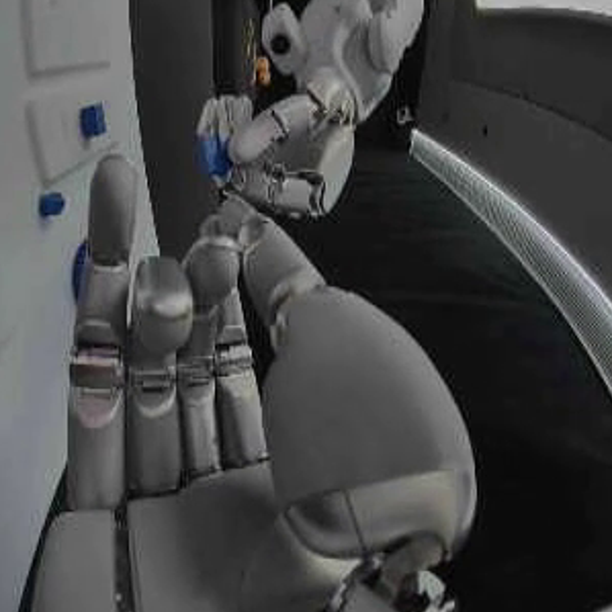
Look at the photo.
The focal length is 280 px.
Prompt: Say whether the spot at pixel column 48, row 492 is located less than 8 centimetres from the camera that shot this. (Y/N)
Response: N

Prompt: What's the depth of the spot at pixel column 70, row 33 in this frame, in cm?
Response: 11.9 centimetres, roughly.

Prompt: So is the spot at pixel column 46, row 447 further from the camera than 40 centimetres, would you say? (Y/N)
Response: N

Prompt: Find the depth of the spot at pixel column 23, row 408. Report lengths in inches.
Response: It's 4.8 inches away.

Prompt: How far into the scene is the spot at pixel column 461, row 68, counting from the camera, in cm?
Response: Depth: 182.0 centimetres.

